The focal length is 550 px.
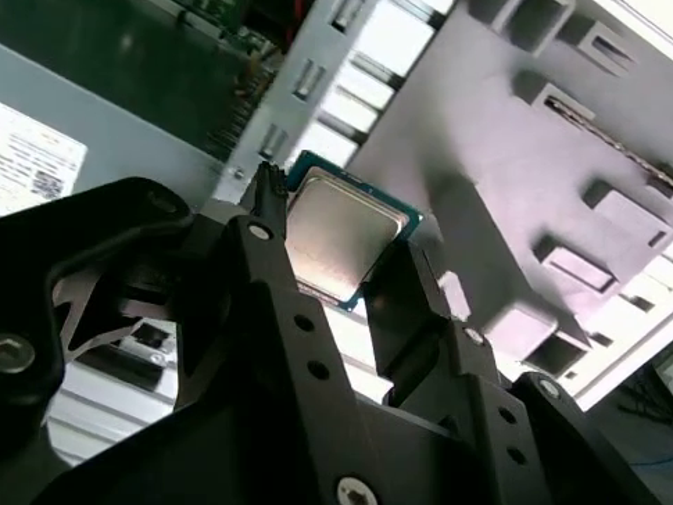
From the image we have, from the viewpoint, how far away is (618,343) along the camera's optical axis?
0.443 metres

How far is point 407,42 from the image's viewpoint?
32.2 centimetres

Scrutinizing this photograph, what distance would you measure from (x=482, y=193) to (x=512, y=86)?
6.8 cm

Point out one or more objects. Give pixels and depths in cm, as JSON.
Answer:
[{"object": "cpu", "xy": [337, 230], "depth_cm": 15.4}]

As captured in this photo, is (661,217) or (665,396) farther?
(665,396)

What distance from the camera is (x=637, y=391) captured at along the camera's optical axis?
1.446 m

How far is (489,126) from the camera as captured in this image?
0.343 metres

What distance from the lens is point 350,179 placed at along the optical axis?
14.8 centimetres

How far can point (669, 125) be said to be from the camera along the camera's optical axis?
0.346m

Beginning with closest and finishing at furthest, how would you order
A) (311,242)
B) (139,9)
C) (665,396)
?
(311,242) → (139,9) → (665,396)

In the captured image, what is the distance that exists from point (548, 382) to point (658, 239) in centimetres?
30.1

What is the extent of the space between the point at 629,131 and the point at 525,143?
0.062 m

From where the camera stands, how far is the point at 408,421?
0.301 feet

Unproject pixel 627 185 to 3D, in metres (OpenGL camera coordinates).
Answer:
(0.186, 0.043, -0.366)

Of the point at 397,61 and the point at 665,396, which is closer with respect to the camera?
the point at 397,61

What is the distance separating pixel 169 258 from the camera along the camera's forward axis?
0.104 meters

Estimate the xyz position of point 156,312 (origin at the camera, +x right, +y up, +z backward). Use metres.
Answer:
(-0.036, -0.012, -0.107)

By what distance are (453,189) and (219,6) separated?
178mm
